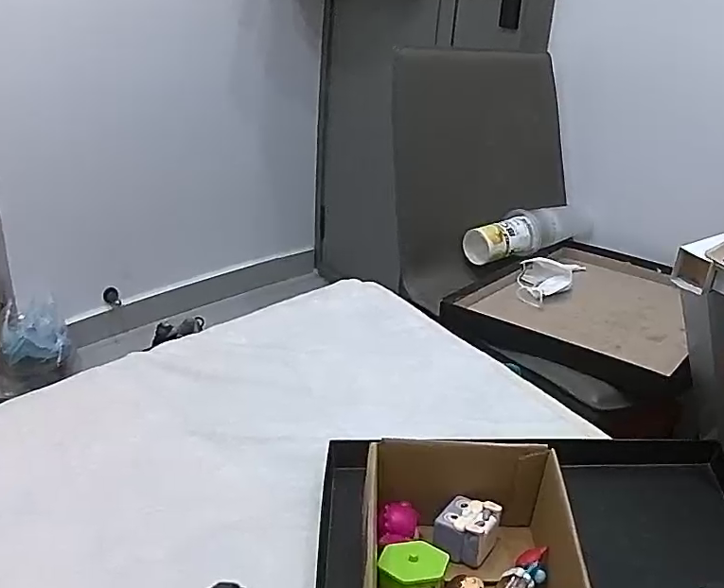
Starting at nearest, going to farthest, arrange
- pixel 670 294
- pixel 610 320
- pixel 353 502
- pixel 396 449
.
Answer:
1. pixel 396 449
2. pixel 353 502
3. pixel 610 320
4. pixel 670 294

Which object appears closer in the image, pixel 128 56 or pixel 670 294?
pixel 670 294

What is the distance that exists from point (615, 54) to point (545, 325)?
548 millimetres

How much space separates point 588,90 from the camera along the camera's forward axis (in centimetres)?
124.3

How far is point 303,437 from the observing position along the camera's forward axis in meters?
0.739

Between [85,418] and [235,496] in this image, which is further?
[85,418]

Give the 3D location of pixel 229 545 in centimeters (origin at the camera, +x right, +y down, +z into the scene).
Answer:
(-12.3, 22.0, 59.6)

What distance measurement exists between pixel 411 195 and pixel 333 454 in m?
0.554

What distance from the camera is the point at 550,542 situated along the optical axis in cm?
53.2

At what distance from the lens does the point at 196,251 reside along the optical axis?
75.87 inches

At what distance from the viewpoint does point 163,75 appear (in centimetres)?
166.7

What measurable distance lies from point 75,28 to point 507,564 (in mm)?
1504

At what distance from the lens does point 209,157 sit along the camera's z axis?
1839 mm

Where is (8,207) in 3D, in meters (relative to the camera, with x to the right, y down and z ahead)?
(-0.858, -0.239, 1.559)

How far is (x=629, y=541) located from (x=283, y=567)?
0.320m

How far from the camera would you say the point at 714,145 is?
1.057 m

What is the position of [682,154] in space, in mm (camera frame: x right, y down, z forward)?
(536, -258, 1110)

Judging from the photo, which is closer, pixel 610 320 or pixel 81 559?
pixel 81 559

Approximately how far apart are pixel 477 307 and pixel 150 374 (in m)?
0.494

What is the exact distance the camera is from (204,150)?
5.983 feet

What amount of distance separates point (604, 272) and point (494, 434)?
1.928ft

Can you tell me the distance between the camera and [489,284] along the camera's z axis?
1.097m

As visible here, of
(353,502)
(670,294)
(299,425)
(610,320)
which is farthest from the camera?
(670,294)
